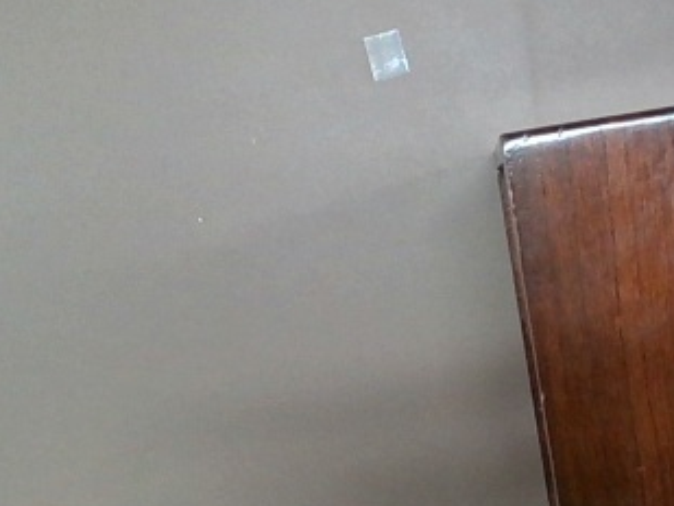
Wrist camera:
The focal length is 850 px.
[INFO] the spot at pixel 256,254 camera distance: 56.9 cm
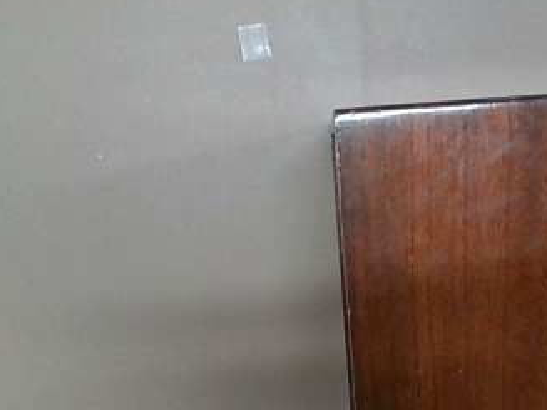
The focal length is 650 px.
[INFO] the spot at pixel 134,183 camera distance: 56.3 cm
